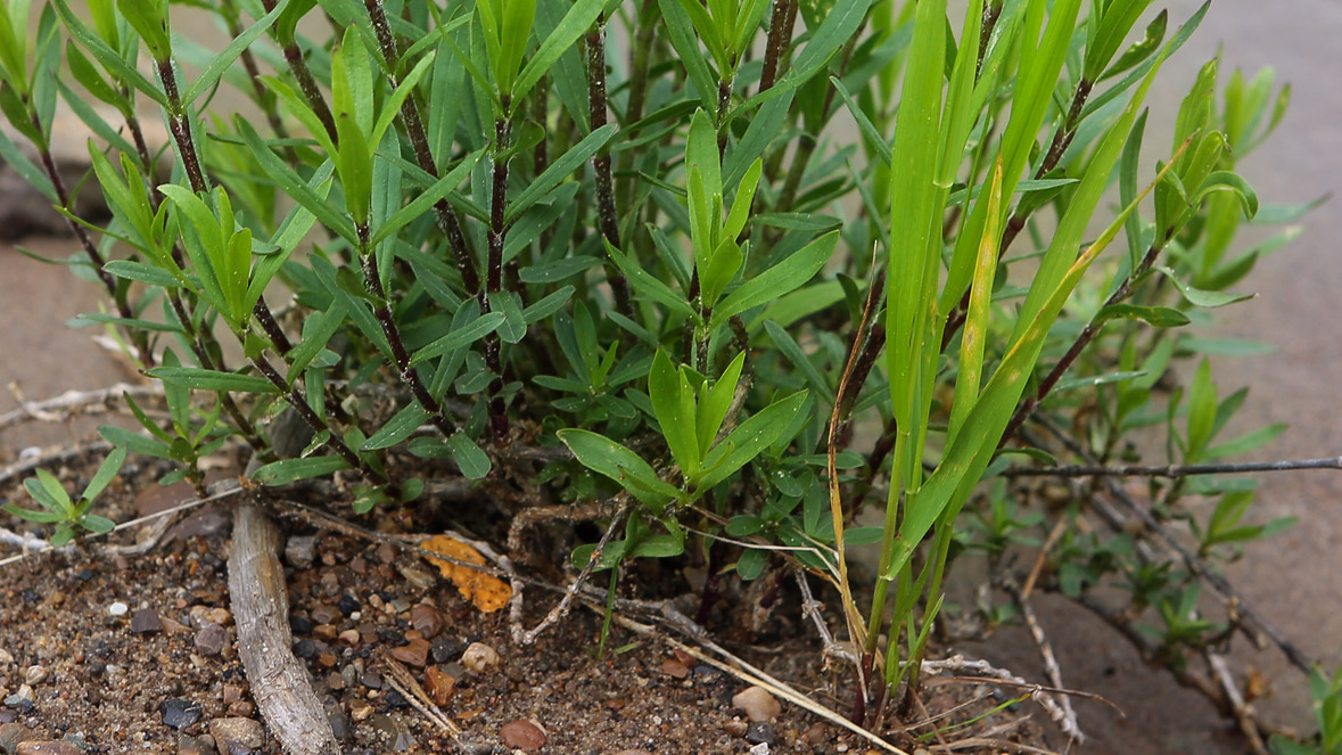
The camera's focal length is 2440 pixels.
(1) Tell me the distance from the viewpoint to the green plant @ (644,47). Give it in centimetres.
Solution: 64.6
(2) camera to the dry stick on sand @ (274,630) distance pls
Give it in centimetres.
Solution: 62.7
